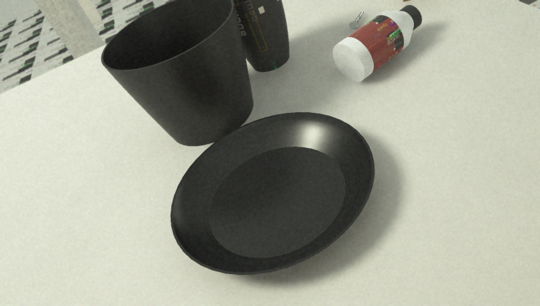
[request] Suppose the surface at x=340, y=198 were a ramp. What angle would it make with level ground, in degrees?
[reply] about 1°
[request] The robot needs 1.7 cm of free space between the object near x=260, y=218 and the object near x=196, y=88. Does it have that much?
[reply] yes
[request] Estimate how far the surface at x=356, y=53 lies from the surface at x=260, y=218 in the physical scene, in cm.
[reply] about 21.7 cm
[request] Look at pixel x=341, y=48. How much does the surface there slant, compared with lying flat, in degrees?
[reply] about 90°
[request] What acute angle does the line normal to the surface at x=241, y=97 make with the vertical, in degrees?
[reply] about 79°
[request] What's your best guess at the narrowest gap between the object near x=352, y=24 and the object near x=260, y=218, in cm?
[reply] about 20.9 cm
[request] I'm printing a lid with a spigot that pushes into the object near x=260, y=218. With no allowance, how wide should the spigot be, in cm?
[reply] about 19.6 cm
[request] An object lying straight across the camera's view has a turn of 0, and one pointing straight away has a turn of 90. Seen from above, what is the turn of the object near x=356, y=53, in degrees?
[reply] about 36°
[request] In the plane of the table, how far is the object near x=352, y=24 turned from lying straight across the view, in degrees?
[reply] about 59°
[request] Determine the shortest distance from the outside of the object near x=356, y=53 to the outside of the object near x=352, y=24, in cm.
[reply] about 6.0 cm
